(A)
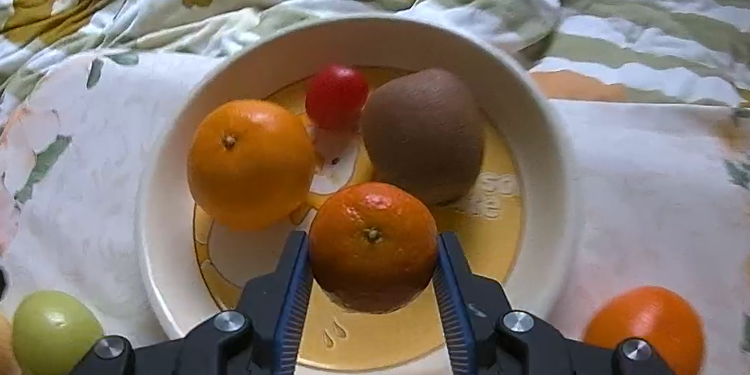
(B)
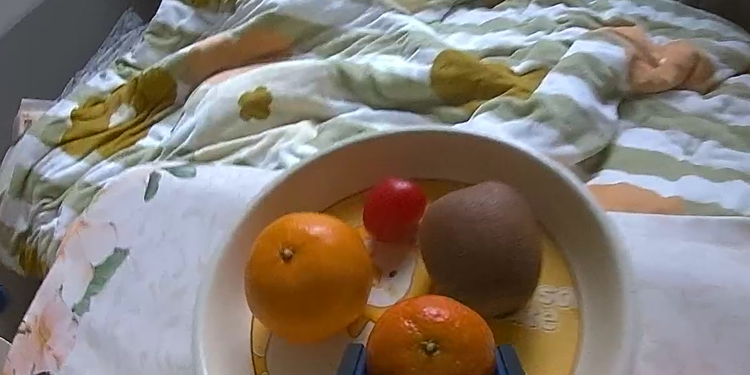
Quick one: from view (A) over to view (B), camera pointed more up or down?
Up
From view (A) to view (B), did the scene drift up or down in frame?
Down
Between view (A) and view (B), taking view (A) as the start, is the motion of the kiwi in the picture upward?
No
